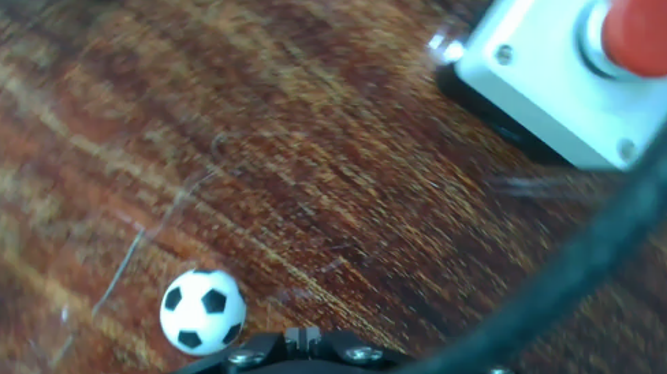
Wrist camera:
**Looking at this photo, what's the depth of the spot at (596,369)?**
That's 12.3 inches.

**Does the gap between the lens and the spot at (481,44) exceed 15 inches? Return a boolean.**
false

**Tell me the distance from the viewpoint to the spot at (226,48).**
Estimated at 10.9 inches.

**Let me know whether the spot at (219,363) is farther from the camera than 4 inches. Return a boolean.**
true

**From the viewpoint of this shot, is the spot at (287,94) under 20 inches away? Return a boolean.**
true

